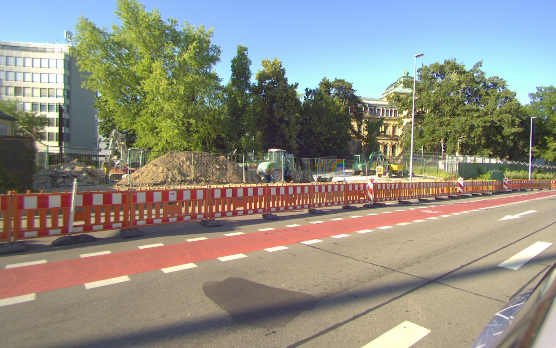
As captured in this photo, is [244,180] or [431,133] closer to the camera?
[244,180]

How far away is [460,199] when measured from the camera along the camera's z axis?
1661 cm

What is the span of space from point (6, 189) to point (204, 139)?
50.1 metres

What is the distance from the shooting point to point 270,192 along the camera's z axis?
1002 centimetres

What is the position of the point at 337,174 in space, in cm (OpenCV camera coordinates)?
(814, 50, 3714)

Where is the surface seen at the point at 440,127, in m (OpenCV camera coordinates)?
(30.87, -7.67, 53.24)

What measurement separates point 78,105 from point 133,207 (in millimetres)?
74765

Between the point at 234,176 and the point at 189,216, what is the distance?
37.8 ft

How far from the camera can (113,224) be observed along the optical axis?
695 cm

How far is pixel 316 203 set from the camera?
37.4 feet

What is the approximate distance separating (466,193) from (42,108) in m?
81.6

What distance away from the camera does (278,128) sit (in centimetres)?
4468

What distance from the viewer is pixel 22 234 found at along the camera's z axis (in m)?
5.90

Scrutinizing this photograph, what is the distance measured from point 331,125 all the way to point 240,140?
14.4 metres

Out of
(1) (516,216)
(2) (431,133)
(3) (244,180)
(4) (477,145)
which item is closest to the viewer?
(1) (516,216)

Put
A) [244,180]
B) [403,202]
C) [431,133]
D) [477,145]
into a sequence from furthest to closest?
1. [431,133]
2. [477,145]
3. [244,180]
4. [403,202]

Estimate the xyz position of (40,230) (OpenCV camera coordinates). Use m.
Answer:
(-4.95, 1.21, 6.10)

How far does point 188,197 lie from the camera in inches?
320

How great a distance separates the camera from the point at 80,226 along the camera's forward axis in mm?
6517

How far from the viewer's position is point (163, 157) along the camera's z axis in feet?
61.7

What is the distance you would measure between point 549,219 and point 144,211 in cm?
1348

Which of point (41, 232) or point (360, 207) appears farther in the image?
point (360, 207)

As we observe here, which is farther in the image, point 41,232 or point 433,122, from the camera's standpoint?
point 433,122
